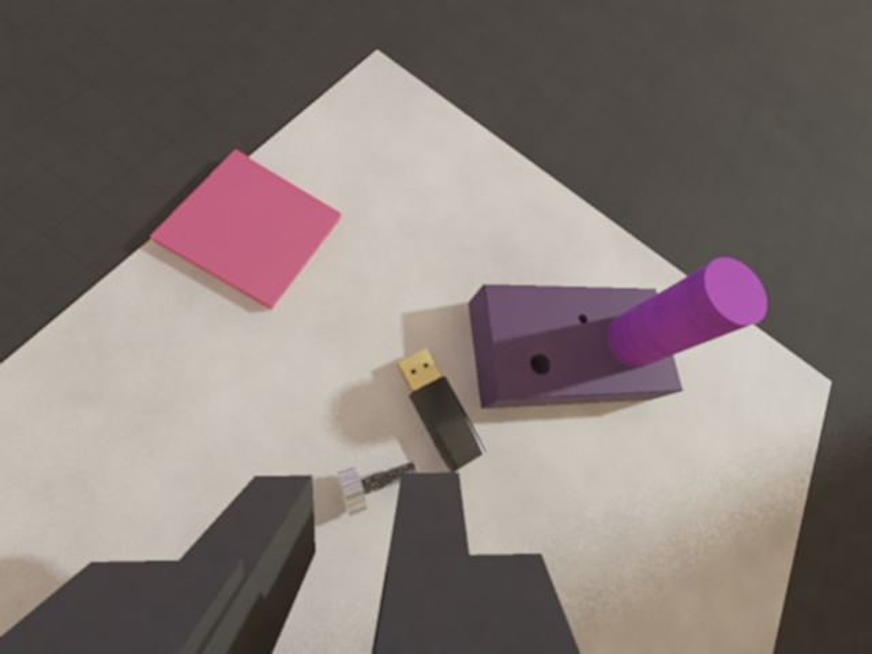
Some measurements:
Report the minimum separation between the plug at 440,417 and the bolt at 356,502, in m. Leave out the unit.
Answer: 0.010
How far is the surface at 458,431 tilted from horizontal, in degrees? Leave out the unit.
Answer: 0
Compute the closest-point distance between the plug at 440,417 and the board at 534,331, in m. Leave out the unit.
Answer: 0.008
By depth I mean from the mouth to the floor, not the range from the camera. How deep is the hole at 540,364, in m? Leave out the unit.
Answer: 0.011
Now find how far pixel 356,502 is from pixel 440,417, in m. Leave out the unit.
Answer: 0.040
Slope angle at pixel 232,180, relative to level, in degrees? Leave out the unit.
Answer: 0
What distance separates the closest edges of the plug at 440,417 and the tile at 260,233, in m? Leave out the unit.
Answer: 0.049
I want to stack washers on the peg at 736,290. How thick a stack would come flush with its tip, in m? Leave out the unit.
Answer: 0.048
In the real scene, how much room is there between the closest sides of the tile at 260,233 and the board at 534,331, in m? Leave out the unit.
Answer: 0.061
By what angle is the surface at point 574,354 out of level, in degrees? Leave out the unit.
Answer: 0
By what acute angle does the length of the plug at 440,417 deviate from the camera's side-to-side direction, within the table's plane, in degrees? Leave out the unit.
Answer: 60
